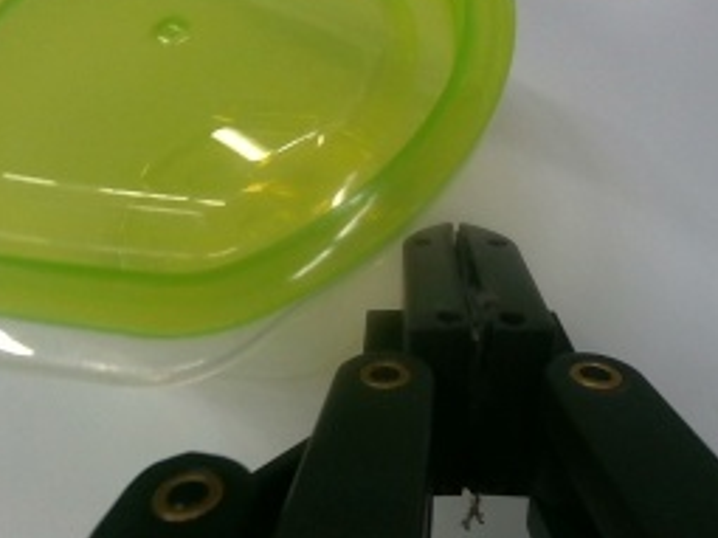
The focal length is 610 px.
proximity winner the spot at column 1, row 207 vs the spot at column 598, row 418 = the spot at column 598, row 418
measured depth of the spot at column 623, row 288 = 13 centimeters
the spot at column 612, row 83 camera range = 16 centimeters
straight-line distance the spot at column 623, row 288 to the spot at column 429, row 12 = 9 centimeters
